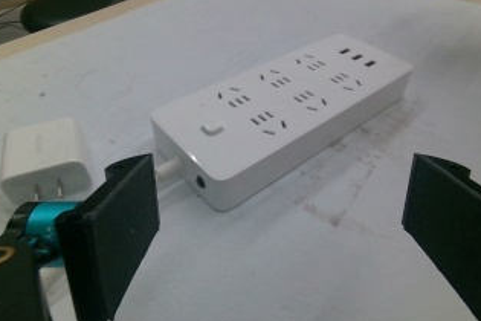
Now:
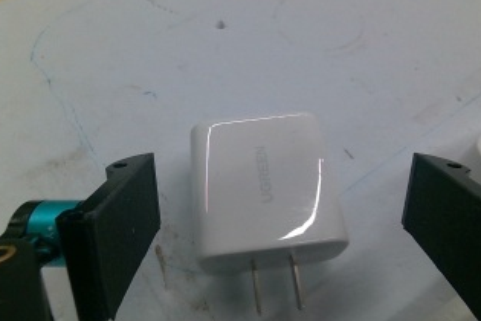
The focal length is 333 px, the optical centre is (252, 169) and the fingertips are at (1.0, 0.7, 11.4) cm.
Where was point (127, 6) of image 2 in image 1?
out of view
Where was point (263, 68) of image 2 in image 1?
[67, 112]
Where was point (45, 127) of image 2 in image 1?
out of view
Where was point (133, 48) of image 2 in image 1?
out of view
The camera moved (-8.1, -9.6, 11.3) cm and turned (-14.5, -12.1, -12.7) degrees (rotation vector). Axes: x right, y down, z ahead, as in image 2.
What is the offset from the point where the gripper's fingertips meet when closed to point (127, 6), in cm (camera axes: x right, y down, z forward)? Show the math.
In image 1: out of view, so can't triangulate
Depth by eye: about 19.1 cm
Right of the camera = (x - centre x) * depth / focal length = (127 - 252) * 19.1 / 333 = -7.2 cm
Down from the camera = (y - centre y) * depth / focal length = (6 - 169) * 19.1 / 333 = -9.3 cm
Offset = (right, down, depth) - fingertips = (-7.2, -9.3, 19.1) - (1.0, 0.7, 11.4) = (-8.2, -10.0, 7.7) cm
Between the fingers? no
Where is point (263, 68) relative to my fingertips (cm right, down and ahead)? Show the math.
In image 1: (67, 112)
Lens distortion: small
With the camera's turn undone = (67, 112) rotated by (14.5, 12.1, 12.7) degrees = (164, -4)
Parallax in x = 164 - 263 = -99 px
Pixels from centre = 164 - 252 = -88 px
Depth = (focal length * move right - pixels from centre * move ahead) / parallax = (333 * (-8.1) - (-88) * 11.3) / (-99) = (-2697.3 - (-994.4)) / (-99) = -1702.9 / (-99) = 17.2 cm
Right of the camera = (x - centre x) * depth / focal length = (263 - 252) * 17.2 / 333 = 0.6 cm
Down from the camera = (y - centre y) * depth / focal length = (68 - 169) * 17.2 / 333 = -5.2 cm
Offset = (right, down, depth) - fingertips = (0.6, -5.2, 17.2) - (1.0, 0.7, 11.4) = (-0.4, -5.9, 5.8) cm
Between the fingers? no
